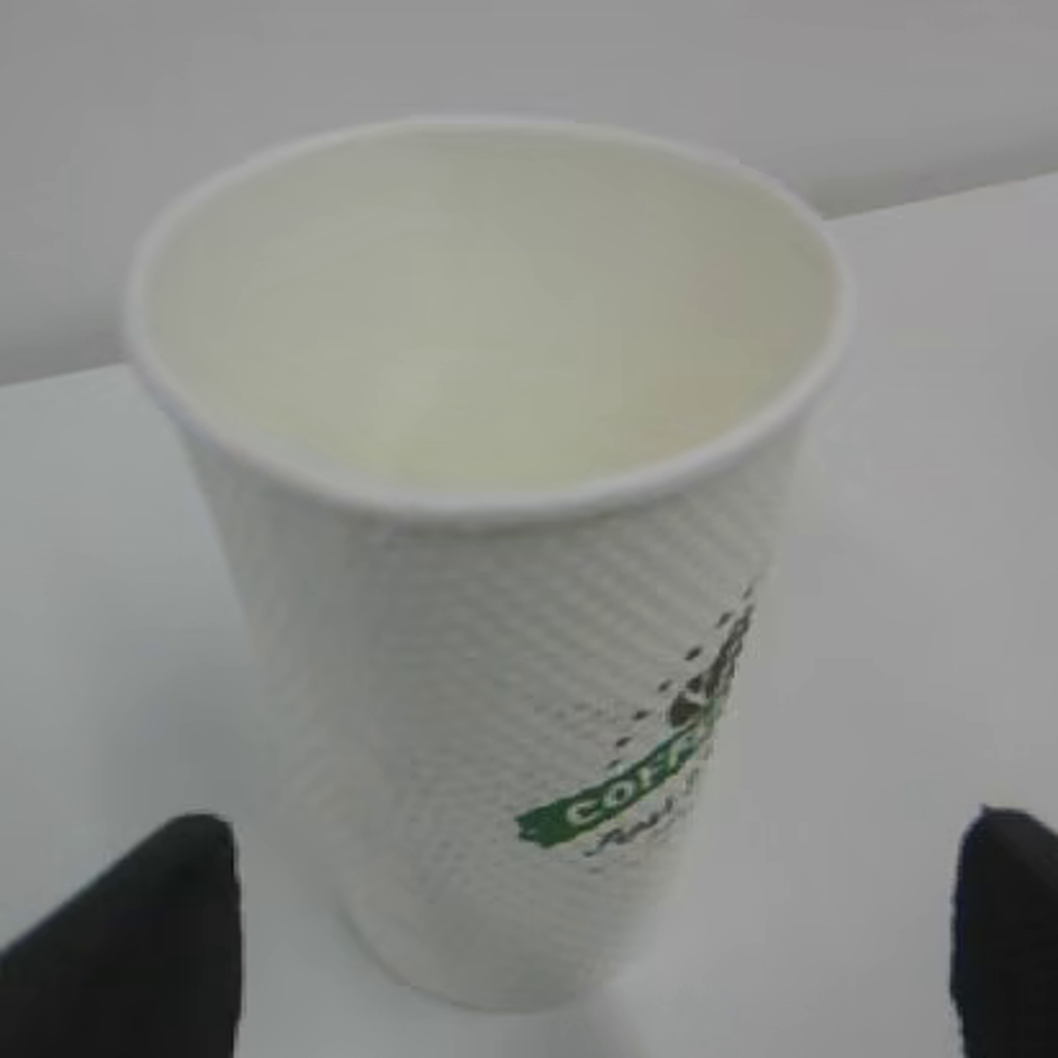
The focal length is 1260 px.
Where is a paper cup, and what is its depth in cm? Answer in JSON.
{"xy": [486, 373], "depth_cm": 20.0}
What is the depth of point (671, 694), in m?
0.154
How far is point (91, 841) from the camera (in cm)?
22.8
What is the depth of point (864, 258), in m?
0.408
